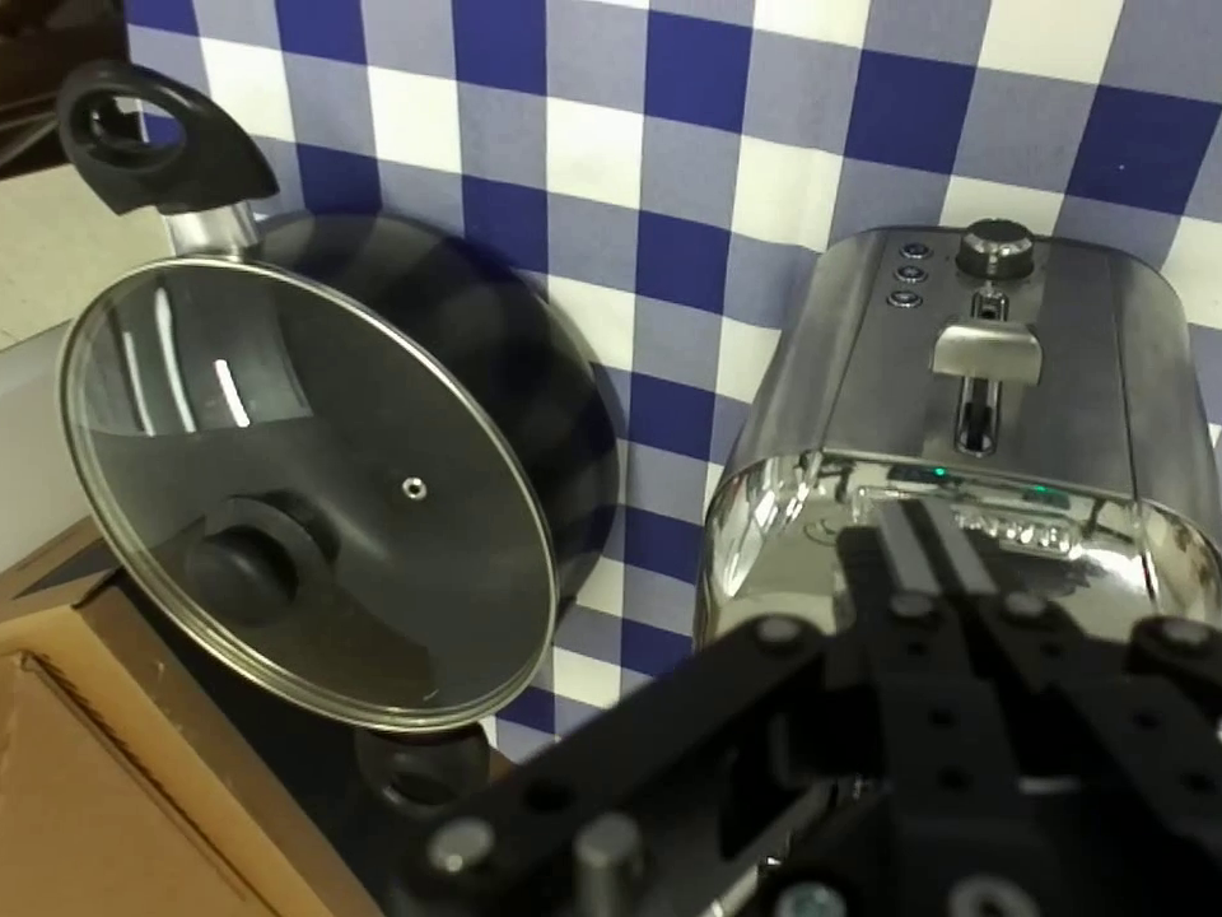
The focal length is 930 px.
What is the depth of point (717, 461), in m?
0.479
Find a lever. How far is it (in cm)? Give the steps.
Pixel: (985, 350)
Endpoints: (934, 345), (1041, 355)
Size in the image = sqrt((1041 - 934)^2 + (355 - 345)^2) = 107 px
True size ≈ 2.8 cm
Distance = focal length * true size / size in the image = 930 * 2.8 / 107 = 24.3 cm
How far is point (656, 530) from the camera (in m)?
0.513
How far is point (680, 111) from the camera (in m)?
0.392
